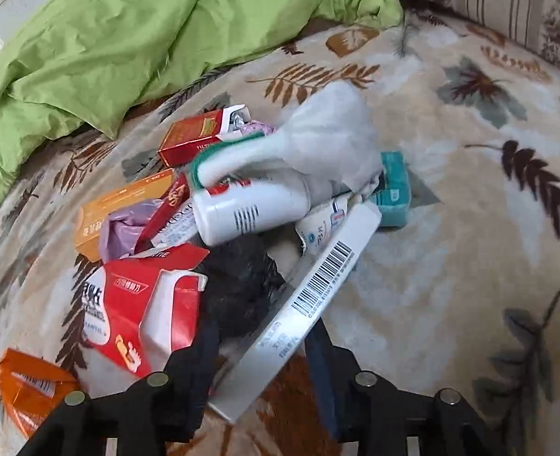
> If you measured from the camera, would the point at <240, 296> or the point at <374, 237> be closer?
the point at <240, 296>
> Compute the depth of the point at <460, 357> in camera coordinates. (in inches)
4.3in
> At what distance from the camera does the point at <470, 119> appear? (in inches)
8.5in
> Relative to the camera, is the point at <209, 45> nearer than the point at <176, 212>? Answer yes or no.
no
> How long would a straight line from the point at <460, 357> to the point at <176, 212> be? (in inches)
7.2in
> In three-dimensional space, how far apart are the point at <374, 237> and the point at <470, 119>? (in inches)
6.9in
